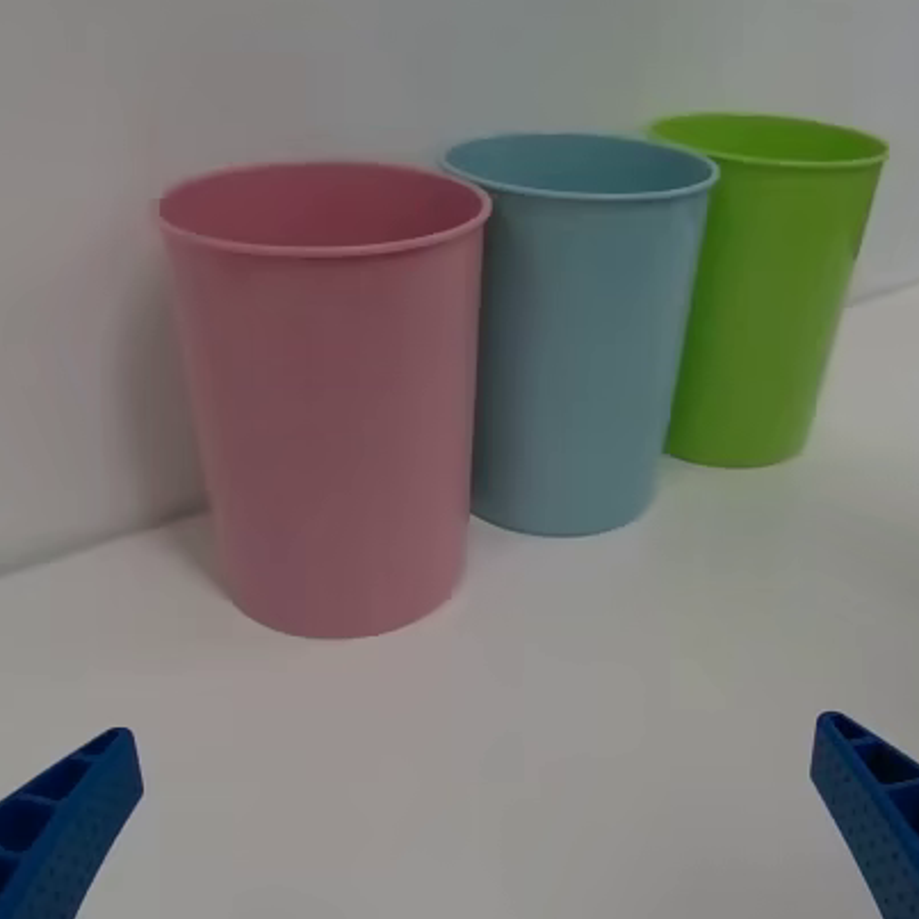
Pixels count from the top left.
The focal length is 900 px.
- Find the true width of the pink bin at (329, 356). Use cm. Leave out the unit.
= 14.3
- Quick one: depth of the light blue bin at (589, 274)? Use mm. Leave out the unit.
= 495
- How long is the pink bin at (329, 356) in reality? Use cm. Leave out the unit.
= 26.9
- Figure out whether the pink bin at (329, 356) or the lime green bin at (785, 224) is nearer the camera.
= pink bin
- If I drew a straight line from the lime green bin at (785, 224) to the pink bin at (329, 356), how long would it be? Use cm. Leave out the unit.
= 33.0
